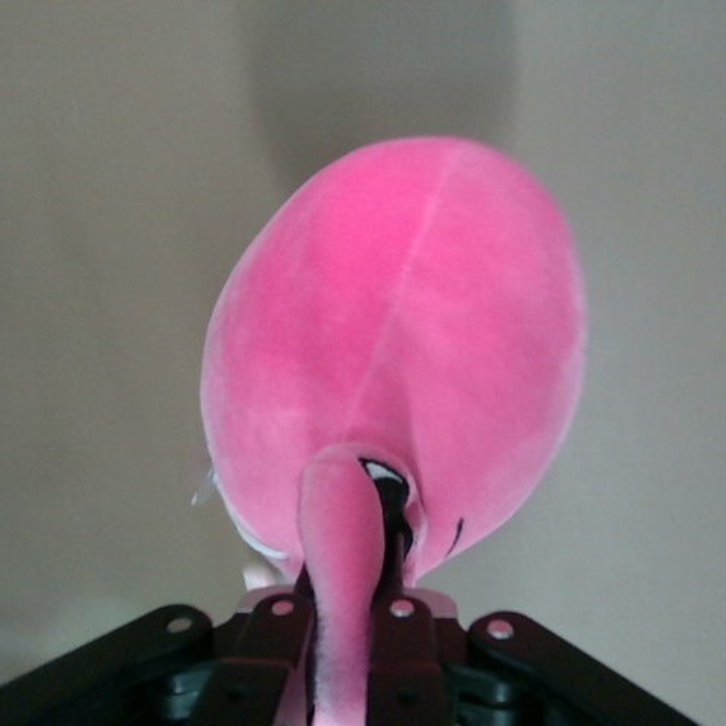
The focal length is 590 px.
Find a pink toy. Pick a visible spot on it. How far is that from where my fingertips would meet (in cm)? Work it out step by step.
Where the fingertips would meet: pixel (356, 591), depth ≈ 16.4 cm
Pink toy: pixel (397, 325), depth ≈ 23.0 cm
Ahead = object depth - fingertip depth = 23.0 - 16.4 = 6.6 cm
Right of the fingertips ≈ 1.2 cm
Down from the fingertips ≈ -7.9 cm
Distance = √(ahead² + right² + down²) = √(6.6² + 1.2² + (-7.9)²) = 10.4 cm
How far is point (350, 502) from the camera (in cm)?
18.6
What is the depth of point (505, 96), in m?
0.331
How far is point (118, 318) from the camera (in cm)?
49.2
